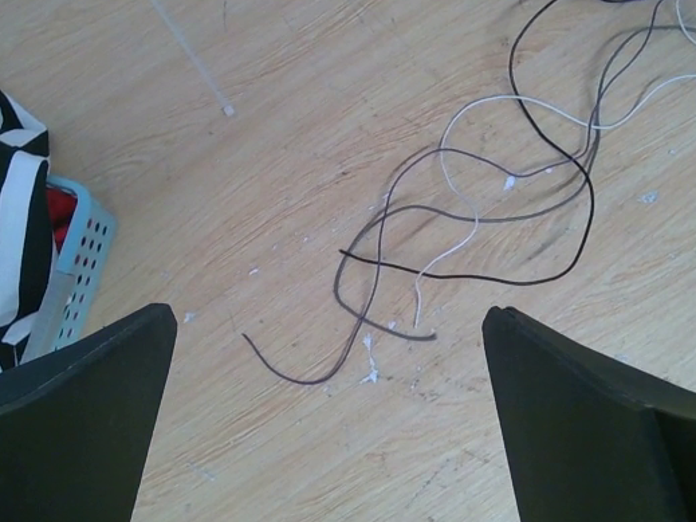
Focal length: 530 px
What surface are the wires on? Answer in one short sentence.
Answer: They are on a light wood-grain surface.
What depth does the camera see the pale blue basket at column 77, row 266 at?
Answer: 39.9 centimetres
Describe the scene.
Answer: Several loose black, grey and white wires lie tangled near the middle and upper right, with small pale marks scattered around them. At the left edge is part of a pale blue basket with holes in its side, next to black-and-white fabric and something red. Two dark gripper fingers reach in from the bottom corners, and a thin white strip lies near the top left.
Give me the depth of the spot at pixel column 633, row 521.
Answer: 7.7 centimetres
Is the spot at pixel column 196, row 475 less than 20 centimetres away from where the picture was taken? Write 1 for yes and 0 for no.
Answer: 0
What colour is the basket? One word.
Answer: Blue
